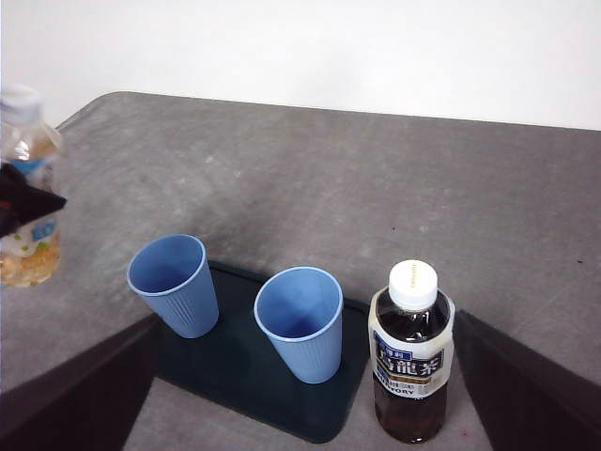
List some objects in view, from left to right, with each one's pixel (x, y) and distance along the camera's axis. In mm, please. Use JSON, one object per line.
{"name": "blue plastic cup", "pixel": [171, 273], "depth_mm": 496}
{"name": "black tray", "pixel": [234, 365], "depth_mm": 470}
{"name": "blue plastic cup", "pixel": [299, 310], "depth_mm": 452}
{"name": "dark brown bottle", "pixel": [410, 323], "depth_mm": 284}

